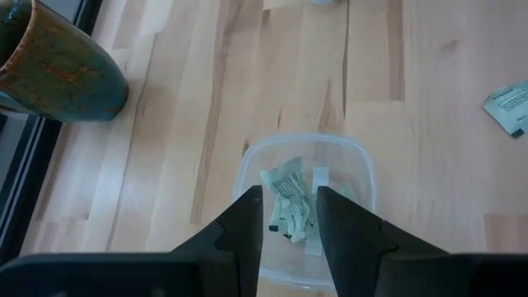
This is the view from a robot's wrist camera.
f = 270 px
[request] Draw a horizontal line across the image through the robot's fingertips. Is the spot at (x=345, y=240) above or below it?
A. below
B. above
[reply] A
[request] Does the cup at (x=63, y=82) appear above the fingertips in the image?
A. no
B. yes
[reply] B
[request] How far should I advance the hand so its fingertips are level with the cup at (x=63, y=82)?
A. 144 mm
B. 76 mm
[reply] A
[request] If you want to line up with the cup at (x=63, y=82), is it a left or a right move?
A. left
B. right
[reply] A
